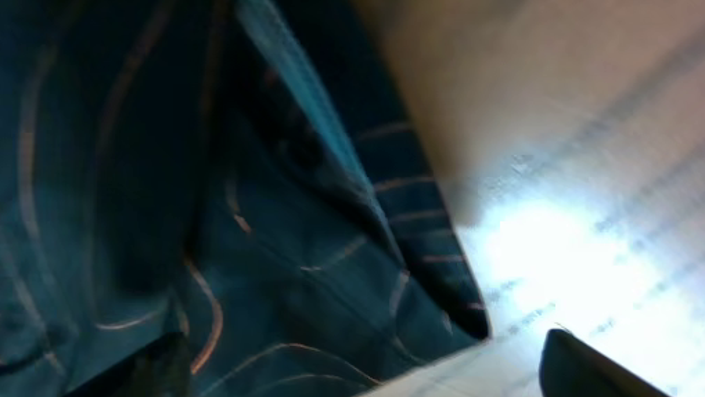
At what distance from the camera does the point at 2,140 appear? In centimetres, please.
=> approximately 11.4 cm
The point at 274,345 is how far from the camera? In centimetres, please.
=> approximately 13.3 cm
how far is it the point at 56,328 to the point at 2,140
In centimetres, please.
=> approximately 5.8 cm
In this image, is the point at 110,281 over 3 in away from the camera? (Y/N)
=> Y
